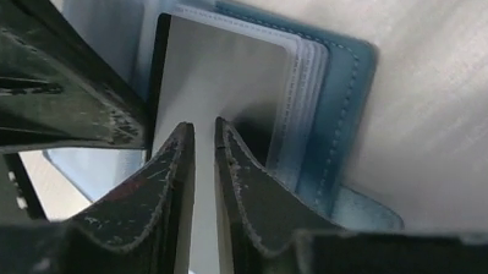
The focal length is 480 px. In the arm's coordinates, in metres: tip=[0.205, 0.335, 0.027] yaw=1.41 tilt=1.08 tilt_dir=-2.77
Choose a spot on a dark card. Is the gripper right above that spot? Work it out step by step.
Dark card: pixel (230, 76)
Spot straight below the gripper: (237, 128)
Gap right in the picture ≈ 0.000 m
Gap up in the picture ≈ 0.017 m
Picture right, in the arm's axes = (cos(yaw), sin(yaw)) = (cos(1.41), sin(1.41)) = (0.160, 0.987)
Picture up, in the arm's axes = (-sin(yaw), cos(yaw)) = (-0.987, 0.160)
Move = gap right * picture right + gap up * picture up = 0.000 * (0.160, 0.987) + 0.017 * (-0.987, 0.160) = (-0.017, 0.003) m
Goal = tip + move = (0.205, 0.335) + (-0.017, 0.003) = (0.188, 0.338) m
Length of the move = sqrt((-0.017)^2 + 0.003^2) = 0.017 m
Lined up (within 0.02 m)? 0.017 < 0.02, so yes
